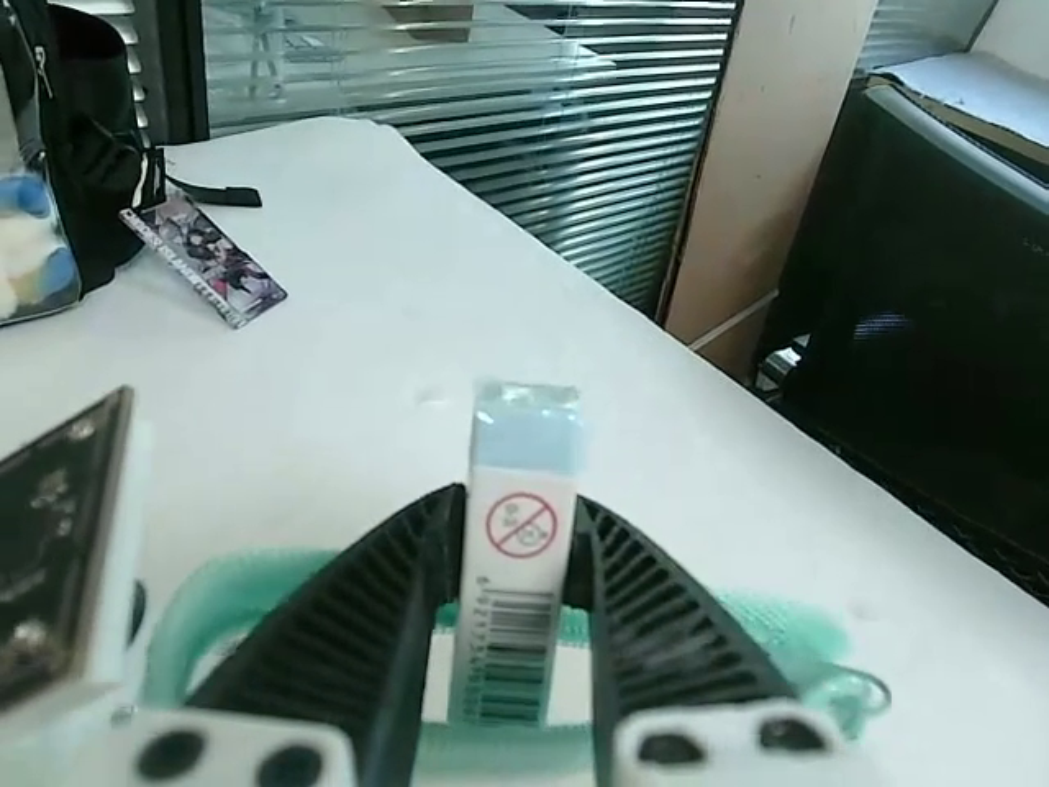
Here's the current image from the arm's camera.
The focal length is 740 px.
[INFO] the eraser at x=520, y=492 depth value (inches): 4.7
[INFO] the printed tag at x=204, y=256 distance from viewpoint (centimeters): 45.5
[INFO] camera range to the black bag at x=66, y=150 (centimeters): 38.9
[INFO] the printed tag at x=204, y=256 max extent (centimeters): 8.9
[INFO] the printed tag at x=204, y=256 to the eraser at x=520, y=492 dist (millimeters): 406
